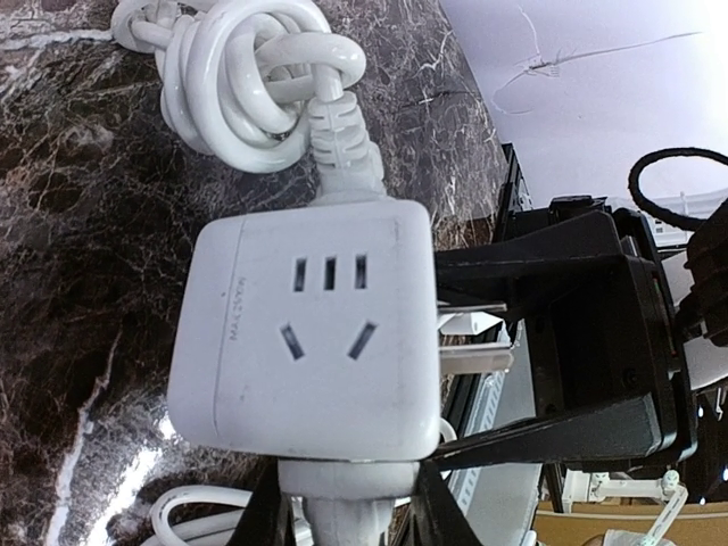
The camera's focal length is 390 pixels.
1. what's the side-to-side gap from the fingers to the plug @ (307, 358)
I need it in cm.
Left 1.1 centimetres.
